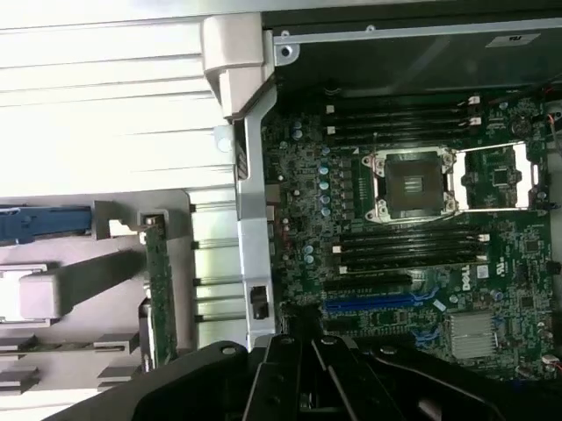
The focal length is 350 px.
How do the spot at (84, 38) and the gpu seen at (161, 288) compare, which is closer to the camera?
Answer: the gpu seen at (161, 288)
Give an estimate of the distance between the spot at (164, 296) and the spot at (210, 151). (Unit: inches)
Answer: 6.1 in
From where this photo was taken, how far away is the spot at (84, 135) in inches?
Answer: 14.4 in
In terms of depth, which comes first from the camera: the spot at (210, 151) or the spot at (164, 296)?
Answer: the spot at (164, 296)
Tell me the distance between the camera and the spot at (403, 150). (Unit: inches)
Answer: 13.8 in
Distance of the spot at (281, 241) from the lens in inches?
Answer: 13.8 in
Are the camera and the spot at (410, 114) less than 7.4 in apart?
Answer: nope
